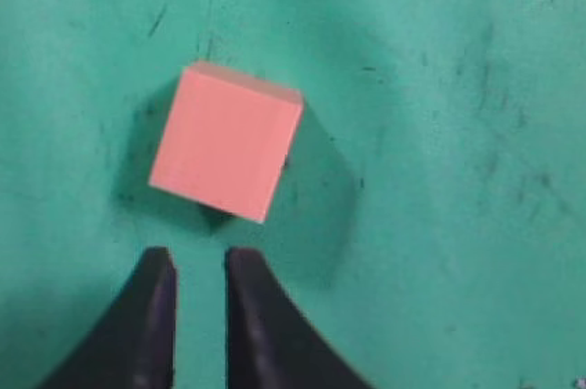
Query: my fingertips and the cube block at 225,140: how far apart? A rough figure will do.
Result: 46mm.
